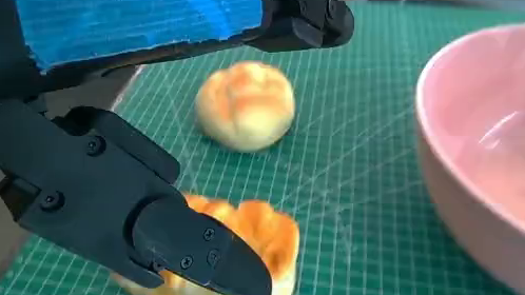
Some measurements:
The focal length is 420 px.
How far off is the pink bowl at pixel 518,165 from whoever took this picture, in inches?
The z-distance from the camera to the pink bowl at pixel 518,165 is 11.3 inches.
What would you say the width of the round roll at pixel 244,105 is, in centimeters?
A grasp on the round roll at pixel 244,105 requires a jaw opening of about 7.8 centimeters.
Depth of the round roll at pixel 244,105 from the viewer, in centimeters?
The round roll at pixel 244,105 lies at roughly 30.9 centimeters from the camera.
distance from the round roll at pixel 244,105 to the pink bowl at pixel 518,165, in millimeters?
Between the round roll at pixel 244,105 and the pink bowl at pixel 518,165, the distance is 198 millimeters.
